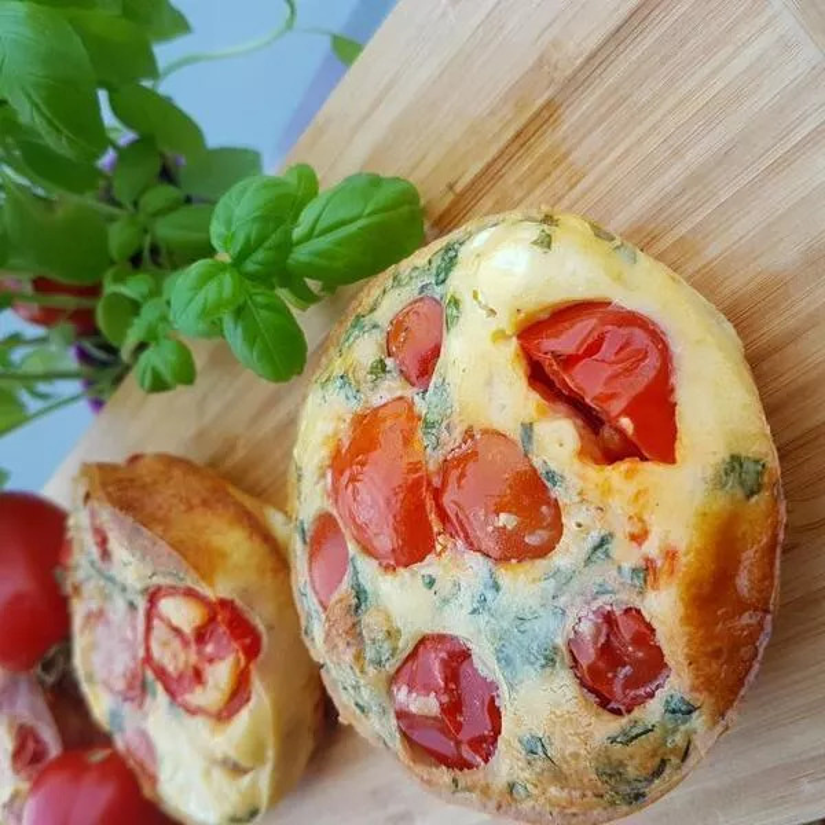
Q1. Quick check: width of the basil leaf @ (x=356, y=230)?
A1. Roughly 17mm.

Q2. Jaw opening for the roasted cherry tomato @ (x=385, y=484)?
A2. Roughly 16mm.

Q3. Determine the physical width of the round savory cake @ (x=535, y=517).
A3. Roughly 79mm.

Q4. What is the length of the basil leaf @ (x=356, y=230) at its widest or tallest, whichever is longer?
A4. Roughly 27mm.

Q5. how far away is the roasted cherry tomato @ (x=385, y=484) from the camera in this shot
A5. Roughly 318mm.

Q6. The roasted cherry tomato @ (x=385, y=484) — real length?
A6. Roughly 27mm.

